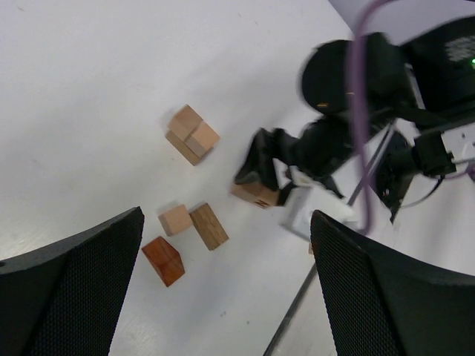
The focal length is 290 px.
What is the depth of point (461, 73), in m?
0.23
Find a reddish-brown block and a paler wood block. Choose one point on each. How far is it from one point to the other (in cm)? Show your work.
Reddish-brown block: pixel (164, 257), depth ≈ 35.0 cm
Paler wood block: pixel (208, 226), depth ≈ 39.7 cm
Difference across the image ≈ 5.8 cm
Depth difference = 39.7 - 35.0 = 4.7 cm
Straight-line distance = sqrt(difference across the image^2 + depth difference^2) = sqrt(5.8^2 + 4.7^2) = 7.5 cm
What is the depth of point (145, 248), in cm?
36.2
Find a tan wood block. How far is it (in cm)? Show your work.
Location: (187, 120)
Edges: (174, 133), (195, 112)
Apparent size = sqrt((195 - 174)^2 + (133 - 112)^2) = 30 px
Real size ≈ 3.9 cm
Distance = focal length * real size / apparent size = 290 * 3.9 / 30 = 37.7 cm
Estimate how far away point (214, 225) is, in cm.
40.0
